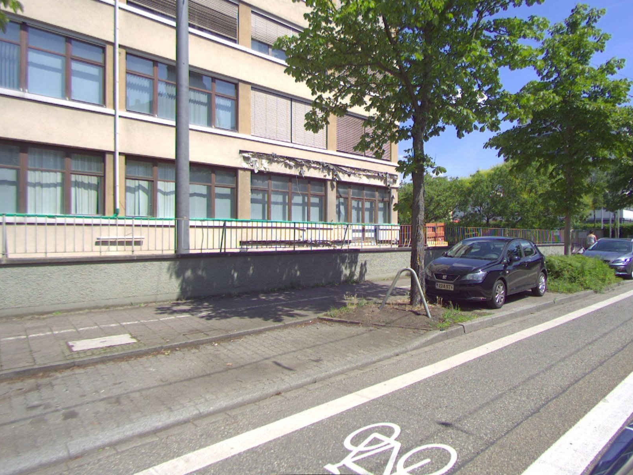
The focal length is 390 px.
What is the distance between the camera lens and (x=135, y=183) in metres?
16.8

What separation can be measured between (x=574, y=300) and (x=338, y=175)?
15684 mm

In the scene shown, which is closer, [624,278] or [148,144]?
[624,278]

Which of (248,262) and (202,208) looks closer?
(248,262)

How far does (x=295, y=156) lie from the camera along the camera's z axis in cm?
2150

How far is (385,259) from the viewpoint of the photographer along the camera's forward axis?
12.7m

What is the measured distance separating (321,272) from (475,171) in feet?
117

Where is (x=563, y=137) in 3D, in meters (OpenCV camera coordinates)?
(8.19, -3.18, 12.89)

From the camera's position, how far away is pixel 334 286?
10.4m

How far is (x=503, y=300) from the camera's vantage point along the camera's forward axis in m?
8.09

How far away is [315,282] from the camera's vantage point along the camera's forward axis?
35.3 feet

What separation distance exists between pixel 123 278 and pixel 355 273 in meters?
6.33

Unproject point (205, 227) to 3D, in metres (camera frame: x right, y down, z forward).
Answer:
(-5.14, -0.46, 18.23)

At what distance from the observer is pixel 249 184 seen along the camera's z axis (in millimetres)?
19733

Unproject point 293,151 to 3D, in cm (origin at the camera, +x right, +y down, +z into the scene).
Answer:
(-124, -452, 2137)

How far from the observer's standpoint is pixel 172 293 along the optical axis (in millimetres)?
8324

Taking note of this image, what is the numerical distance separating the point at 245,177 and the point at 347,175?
23.2 feet

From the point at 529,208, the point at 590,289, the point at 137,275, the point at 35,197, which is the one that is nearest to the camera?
the point at 137,275

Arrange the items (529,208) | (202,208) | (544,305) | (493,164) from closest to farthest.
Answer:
(544,305), (202,208), (529,208), (493,164)

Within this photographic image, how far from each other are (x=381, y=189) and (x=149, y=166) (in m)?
15.1

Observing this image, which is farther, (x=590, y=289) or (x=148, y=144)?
(x=148, y=144)

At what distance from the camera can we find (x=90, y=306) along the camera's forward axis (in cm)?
737

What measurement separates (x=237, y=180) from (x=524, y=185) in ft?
103
